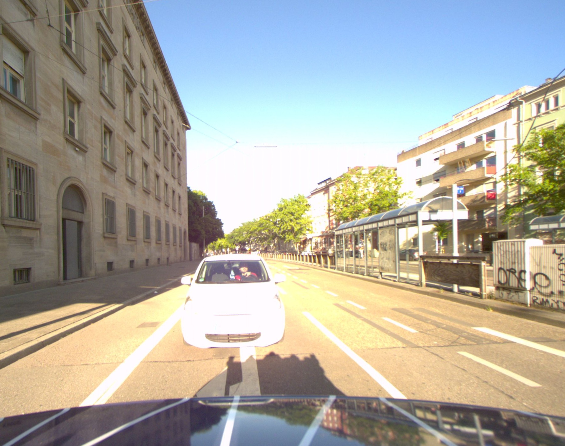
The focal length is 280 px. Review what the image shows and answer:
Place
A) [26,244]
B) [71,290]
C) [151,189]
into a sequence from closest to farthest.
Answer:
[26,244]
[71,290]
[151,189]

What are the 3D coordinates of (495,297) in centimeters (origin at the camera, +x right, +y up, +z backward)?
(500, -184, -757)

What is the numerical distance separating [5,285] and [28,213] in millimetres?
2689

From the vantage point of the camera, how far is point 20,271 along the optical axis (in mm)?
8154

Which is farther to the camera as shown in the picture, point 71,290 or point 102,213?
point 102,213

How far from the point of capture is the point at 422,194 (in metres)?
43.5

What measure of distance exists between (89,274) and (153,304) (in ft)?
21.3

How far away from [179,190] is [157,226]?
38.4 feet

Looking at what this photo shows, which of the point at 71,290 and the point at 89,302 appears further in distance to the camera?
the point at 71,290

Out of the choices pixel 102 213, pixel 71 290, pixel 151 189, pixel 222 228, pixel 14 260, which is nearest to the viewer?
pixel 14 260

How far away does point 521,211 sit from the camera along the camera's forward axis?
26.9 meters

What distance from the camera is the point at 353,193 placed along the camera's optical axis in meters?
44.3

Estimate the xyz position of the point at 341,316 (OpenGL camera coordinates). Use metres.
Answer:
(1.36, -2.29, -6.98)

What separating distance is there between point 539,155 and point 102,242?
30987 millimetres

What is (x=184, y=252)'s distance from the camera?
35992mm

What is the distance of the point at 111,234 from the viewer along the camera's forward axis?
49.1 feet

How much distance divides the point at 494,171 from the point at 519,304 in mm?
33236

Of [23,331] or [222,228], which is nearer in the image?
[23,331]

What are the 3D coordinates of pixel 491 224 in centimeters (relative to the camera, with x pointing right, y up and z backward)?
(2157, -42, -3421)

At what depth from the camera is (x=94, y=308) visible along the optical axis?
721cm

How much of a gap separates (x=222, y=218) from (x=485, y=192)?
143 ft

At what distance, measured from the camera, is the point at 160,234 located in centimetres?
2497

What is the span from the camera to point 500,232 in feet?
130
